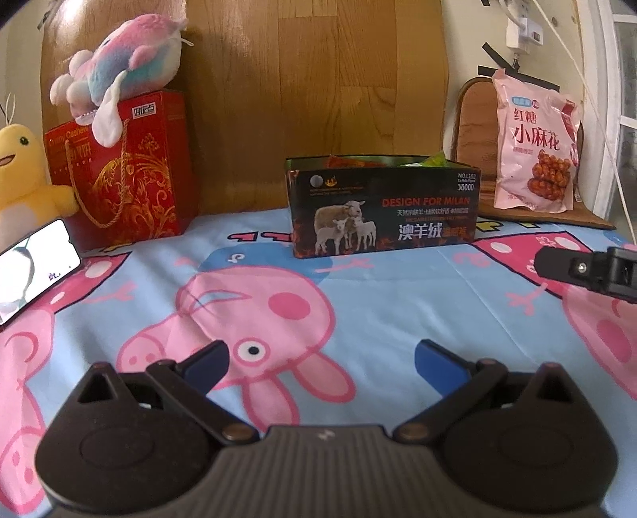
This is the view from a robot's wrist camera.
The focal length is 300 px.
How far off is the wooden board near <310, 92> from whoever took this picture? Answer in inches. No need to be exact.
roughly 15 in
Estimate the camera's range to the red gift box near <123, 171>. Answer in inches. No need to be exact.
roughly 11 in
Looking at this photo, what's the depth of the pink-blue plush near <127, 59>? Answer in inches. No need to be exact.
roughly 9 in
Do you think point <95, 309> or the pink snack bag near <535, 148> is closer to the camera?
point <95, 309>
From point <95, 309>, how far is point <549, 110>? Answer in inches. No need to be exact.
roughly 27 in
At what distance from the camera does point <180, 107> appear? Answer in inches. No need to be exact.
roughly 13 in
